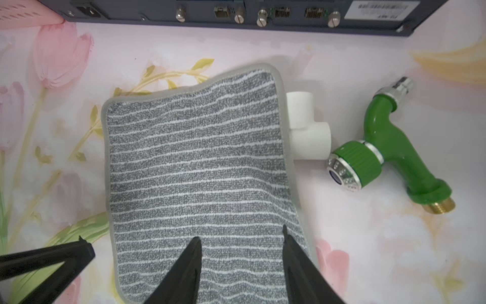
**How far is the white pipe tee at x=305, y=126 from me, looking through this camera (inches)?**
6.1 inches

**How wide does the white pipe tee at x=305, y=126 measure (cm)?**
3.7 centimetres

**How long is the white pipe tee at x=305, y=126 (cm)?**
5.7 centimetres

